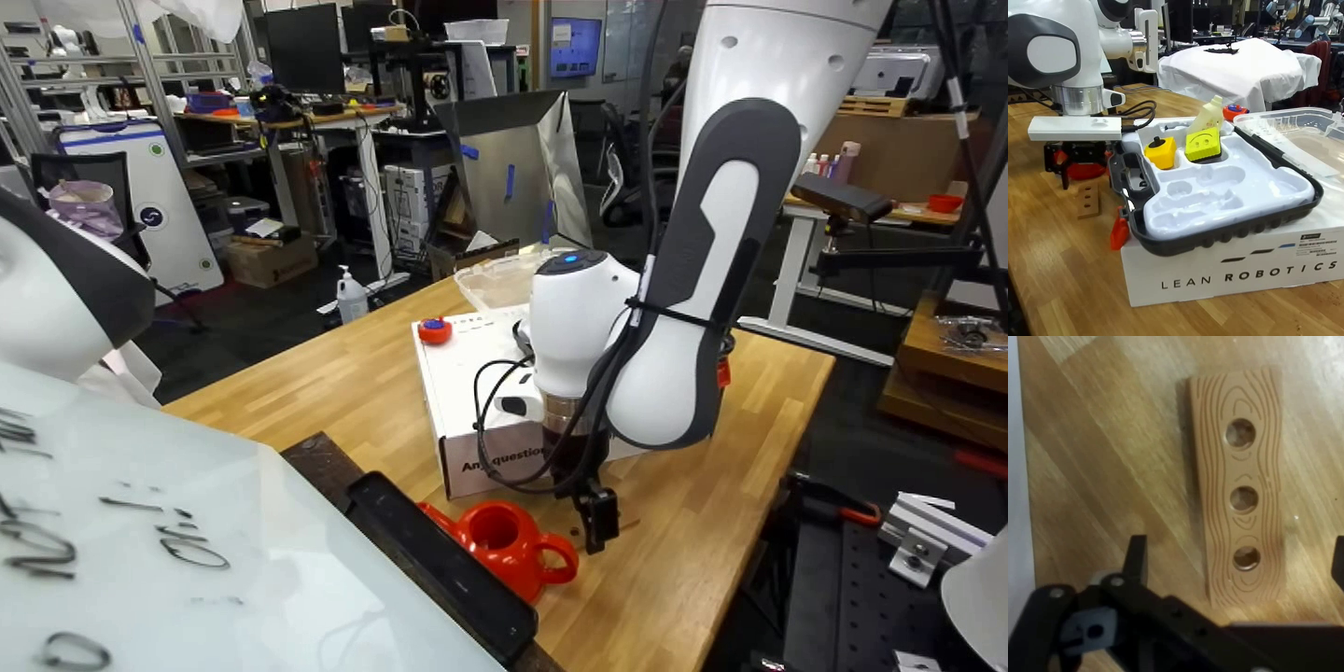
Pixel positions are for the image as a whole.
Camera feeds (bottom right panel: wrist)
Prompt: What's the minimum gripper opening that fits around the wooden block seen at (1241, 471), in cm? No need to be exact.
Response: 4 cm

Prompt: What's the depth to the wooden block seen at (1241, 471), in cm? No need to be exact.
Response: 15 cm

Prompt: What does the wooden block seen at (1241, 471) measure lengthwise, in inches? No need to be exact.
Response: 4 in

